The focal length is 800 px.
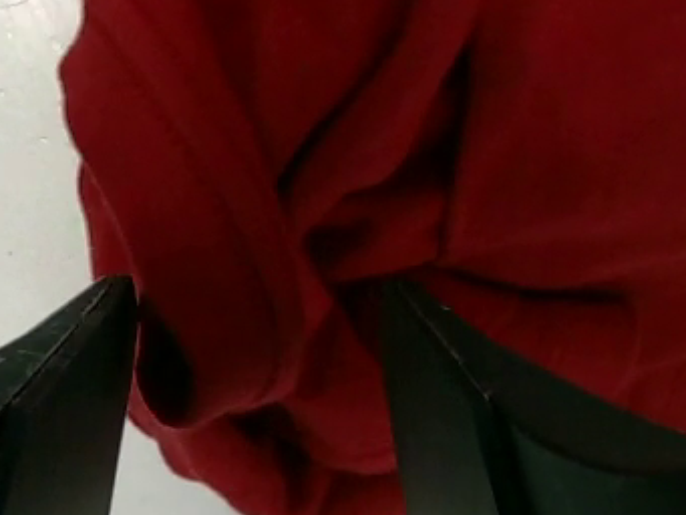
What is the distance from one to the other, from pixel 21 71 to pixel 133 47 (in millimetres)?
103

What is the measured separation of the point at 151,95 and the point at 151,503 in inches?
8.19

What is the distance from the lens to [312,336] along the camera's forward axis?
0.178m

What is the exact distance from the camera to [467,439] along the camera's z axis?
0.289ft

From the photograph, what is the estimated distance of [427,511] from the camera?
111 millimetres

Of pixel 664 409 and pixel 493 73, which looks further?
pixel 664 409

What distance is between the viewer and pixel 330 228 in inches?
7.27

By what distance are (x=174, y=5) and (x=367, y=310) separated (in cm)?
9.4

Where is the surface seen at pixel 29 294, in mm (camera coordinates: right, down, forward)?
(-103, 12, 253)

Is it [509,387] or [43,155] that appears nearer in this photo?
[509,387]

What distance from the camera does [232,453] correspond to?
0.633 feet

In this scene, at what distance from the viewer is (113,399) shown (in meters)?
0.128

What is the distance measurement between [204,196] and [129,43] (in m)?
0.030

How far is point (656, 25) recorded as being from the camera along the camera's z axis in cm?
16.9

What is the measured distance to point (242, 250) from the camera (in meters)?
0.136

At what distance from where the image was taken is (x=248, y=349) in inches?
5.54

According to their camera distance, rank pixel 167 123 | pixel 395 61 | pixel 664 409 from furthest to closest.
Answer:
pixel 664 409, pixel 395 61, pixel 167 123

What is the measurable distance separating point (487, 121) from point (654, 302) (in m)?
0.089

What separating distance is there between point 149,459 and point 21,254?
91 millimetres

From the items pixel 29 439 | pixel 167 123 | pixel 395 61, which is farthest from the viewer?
pixel 395 61

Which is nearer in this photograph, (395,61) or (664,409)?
(395,61)

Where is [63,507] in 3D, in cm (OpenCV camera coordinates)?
(-3.5, 3.1, 9.8)

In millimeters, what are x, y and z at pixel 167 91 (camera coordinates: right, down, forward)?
(-30, -28, 131)
